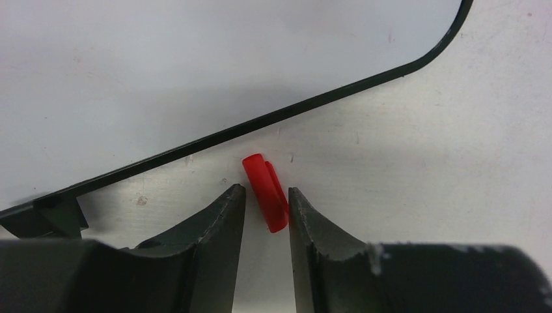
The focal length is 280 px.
[INFO] the red marker cap tip-to-tip length: 4.2cm
[INFO] the red marker cap vs the whiteboard farther: the red marker cap
[INFO] the red marker cap measured width: 1.4cm
[INFO] est. distance the whiteboard located at 133,76 to the red marker cap located at 259,169: 7.3cm
